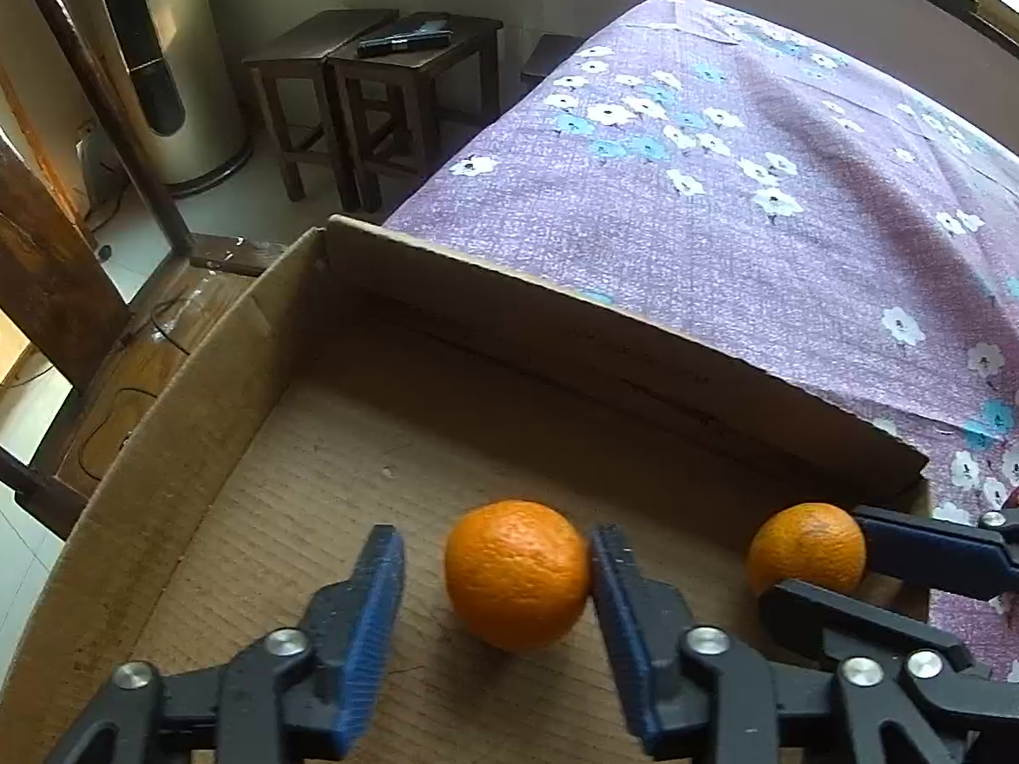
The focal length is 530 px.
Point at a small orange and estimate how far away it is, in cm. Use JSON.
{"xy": [516, 560], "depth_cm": 10.6}
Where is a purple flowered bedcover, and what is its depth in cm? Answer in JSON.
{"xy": [713, 173], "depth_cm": 24.8}
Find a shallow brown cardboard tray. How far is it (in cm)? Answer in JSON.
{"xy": [400, 380], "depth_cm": 16.5}
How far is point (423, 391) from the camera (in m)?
0.163
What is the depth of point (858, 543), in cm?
10.9
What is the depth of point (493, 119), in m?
1.308
